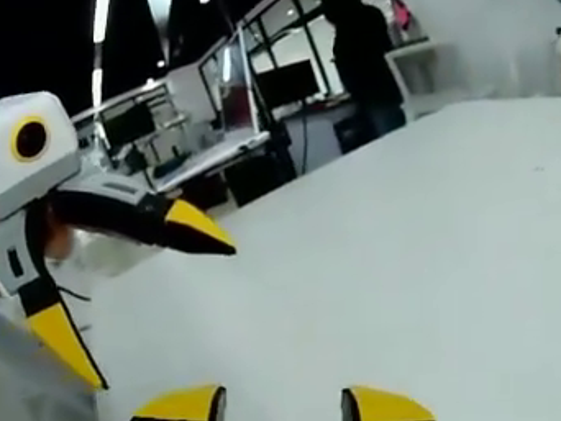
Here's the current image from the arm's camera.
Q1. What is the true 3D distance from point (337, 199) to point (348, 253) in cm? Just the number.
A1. 19.1

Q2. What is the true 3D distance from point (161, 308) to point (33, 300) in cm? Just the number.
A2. 27.4

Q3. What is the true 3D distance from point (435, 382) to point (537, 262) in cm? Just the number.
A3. 15.1

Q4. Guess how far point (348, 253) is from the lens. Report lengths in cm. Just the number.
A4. 38.1

